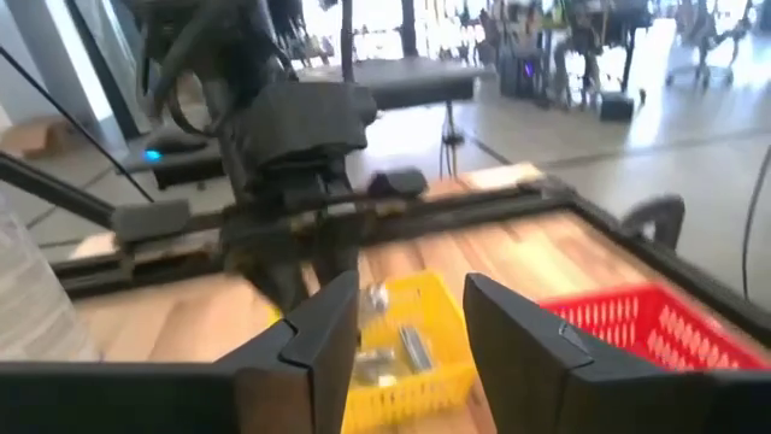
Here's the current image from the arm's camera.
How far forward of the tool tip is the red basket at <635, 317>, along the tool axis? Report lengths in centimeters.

around 17.7 cm

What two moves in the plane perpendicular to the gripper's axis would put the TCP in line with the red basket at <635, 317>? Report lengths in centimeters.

right: 20.0 cm / down: 13.4 cm

